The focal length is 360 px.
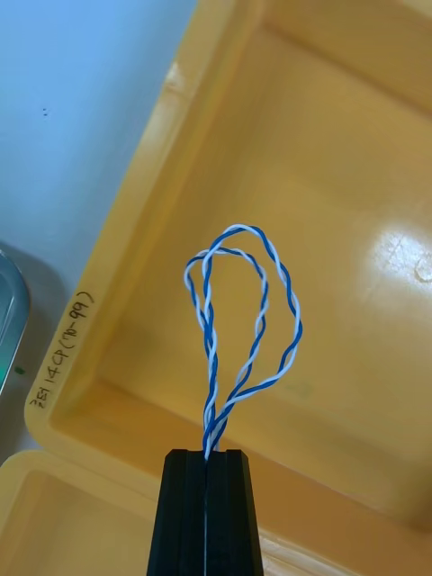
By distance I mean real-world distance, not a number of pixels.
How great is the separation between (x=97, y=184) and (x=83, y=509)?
0.266m

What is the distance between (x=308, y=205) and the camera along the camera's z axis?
238 mm

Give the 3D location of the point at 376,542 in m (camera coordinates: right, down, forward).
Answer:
(0.123, 0.186, 0.256)

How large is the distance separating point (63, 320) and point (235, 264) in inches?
4.66

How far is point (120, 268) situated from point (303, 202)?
130 mm

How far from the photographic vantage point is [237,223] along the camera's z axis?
0.797ft

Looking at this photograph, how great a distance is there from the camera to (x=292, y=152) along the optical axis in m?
0.232

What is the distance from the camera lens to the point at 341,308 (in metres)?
0.251

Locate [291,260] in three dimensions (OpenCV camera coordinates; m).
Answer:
(0.057, -0.019, 0.246)

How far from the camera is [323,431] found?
0.890 ft

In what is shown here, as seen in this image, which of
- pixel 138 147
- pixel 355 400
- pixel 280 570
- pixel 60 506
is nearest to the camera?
pixel 138 147

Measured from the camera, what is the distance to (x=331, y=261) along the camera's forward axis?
24.5cm

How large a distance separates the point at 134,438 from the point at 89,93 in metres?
0.230

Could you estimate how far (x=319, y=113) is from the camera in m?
0.226

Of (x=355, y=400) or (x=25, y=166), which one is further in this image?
(x=355, y=400)

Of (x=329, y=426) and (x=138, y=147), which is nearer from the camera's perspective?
(x=138, y=147)

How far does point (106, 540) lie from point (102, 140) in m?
0.324

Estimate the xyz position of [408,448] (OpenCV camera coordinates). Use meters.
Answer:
(0.154, 0.124, 0.272)

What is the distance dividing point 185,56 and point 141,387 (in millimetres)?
218

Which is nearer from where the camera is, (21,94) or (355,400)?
(21,94)

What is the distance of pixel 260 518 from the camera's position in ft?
0.731

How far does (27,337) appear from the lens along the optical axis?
0.886 feet

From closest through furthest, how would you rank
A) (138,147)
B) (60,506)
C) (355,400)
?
(138,147), (355,400), (60,506)
